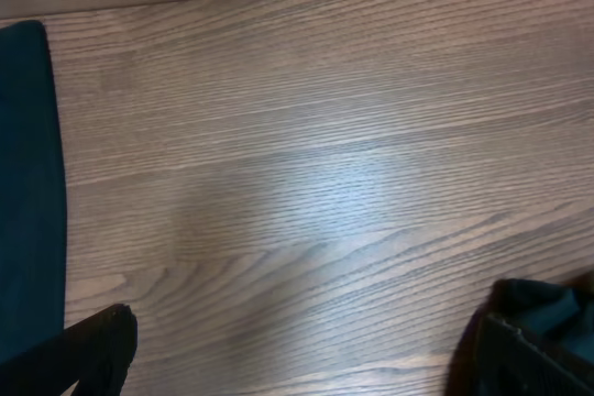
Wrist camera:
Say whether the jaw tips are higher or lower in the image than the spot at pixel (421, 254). lower
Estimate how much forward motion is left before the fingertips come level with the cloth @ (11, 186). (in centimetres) 21.7
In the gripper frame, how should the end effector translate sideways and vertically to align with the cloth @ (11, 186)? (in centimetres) 26.5 to the left; 5.7 down
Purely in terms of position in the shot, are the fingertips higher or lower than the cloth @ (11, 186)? lower
